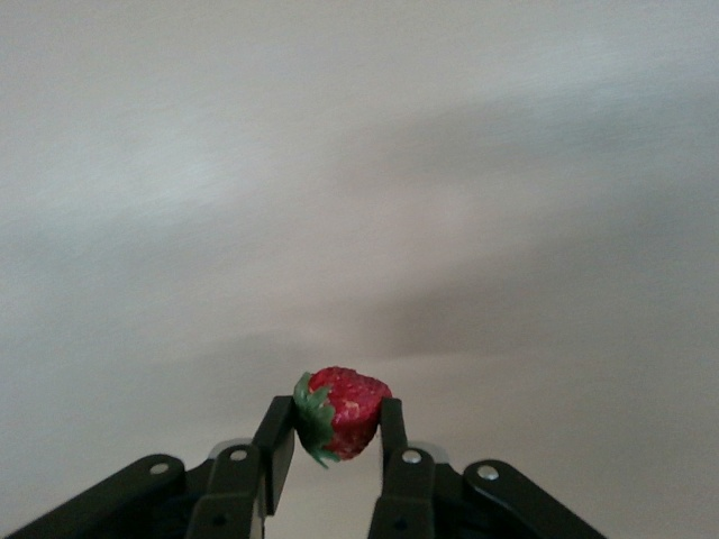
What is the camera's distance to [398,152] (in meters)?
0.20

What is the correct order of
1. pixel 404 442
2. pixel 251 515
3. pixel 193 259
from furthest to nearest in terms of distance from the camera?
1. pixel 193 259
2. pixel 404 442
3. pixel 251 515

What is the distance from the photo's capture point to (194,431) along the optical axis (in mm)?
243

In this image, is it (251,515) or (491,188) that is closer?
(251,515)

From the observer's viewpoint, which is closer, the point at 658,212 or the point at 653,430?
the point at 658,212

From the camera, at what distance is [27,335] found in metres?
0.23

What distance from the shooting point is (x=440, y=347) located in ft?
0.75

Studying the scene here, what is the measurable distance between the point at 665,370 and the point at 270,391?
0.21 m

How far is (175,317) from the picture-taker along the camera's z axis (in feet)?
0.74

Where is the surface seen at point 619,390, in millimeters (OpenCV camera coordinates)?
(138, 62, 232)

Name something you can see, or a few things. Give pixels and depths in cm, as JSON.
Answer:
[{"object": "red strawberry", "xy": [344, 413], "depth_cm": 13.8}]

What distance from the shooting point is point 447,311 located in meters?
0.22

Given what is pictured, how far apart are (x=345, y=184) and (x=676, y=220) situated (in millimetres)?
162

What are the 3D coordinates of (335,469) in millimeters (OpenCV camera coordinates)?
(-16, 111, 247)

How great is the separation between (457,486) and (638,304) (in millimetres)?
164

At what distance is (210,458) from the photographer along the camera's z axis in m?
0.12

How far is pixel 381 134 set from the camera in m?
0.20

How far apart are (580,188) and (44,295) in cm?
27.6
